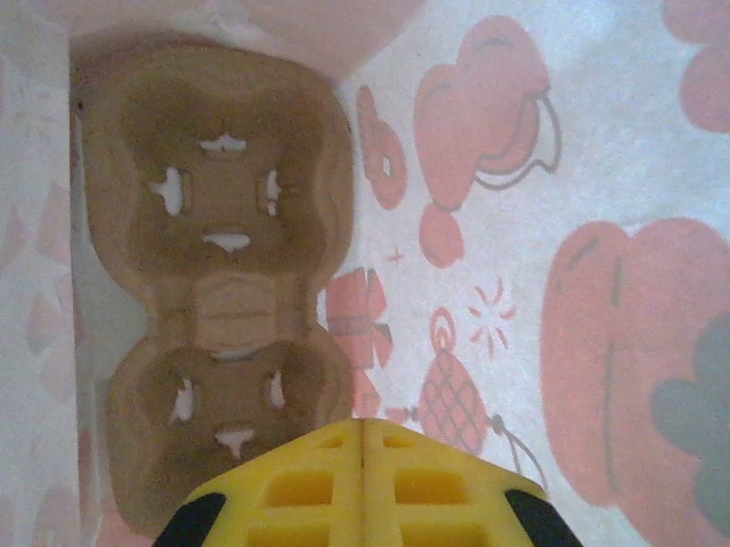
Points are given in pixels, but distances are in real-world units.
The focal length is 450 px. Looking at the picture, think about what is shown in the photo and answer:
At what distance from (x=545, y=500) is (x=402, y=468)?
21 millimetres

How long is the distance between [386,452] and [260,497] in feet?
0.070

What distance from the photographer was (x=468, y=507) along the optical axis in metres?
0.059

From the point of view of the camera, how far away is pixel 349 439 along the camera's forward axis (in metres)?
0.080

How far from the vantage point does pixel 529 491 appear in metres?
0.062

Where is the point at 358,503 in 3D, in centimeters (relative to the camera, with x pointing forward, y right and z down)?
(6.0, 0.0, 3.1)

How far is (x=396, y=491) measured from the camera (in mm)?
68

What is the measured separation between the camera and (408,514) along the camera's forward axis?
0.058 meters

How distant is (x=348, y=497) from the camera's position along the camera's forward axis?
0.202 ft

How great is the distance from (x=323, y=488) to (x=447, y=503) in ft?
0.066

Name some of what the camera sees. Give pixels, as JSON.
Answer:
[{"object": "brown pulp cup carrier", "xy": [222, 286]}]

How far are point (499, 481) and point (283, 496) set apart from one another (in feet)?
0.110

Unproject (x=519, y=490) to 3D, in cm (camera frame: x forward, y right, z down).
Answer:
(6.2, 2.3, 3.0)

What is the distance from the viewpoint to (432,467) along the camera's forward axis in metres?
0.070

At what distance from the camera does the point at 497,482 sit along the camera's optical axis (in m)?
0.065
